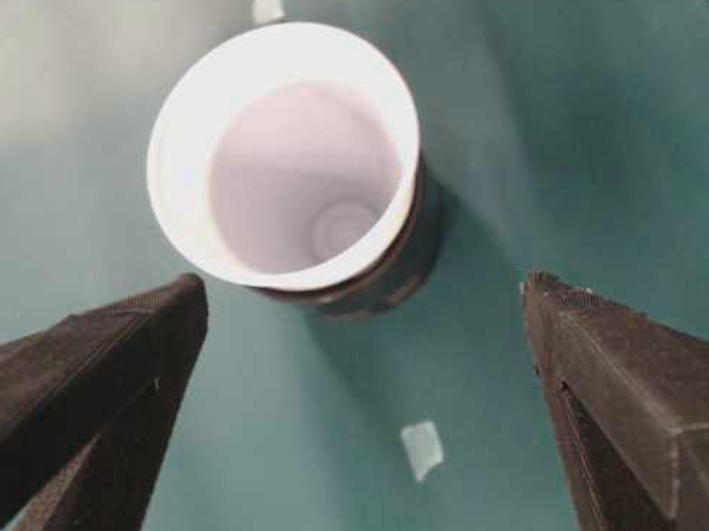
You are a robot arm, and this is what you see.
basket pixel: Not visible
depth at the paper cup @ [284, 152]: 32 cm
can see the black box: 0
